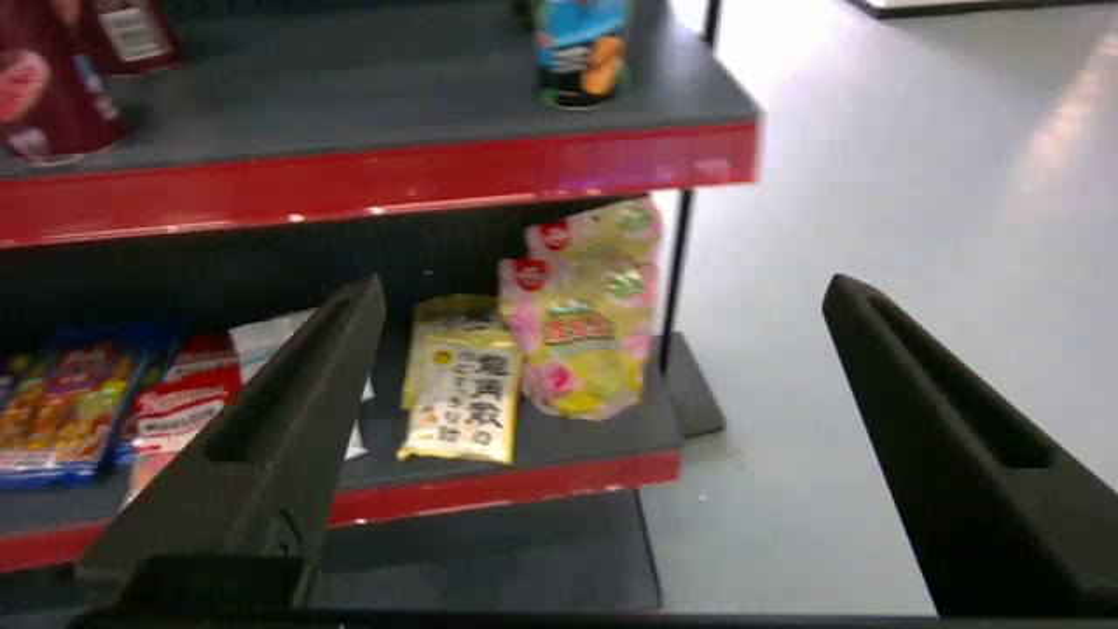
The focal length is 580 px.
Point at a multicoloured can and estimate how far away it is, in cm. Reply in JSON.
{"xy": [582, 49], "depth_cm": 35.9}
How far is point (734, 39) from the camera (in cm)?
284.0
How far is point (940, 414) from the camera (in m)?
0.087
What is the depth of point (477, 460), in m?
0.675
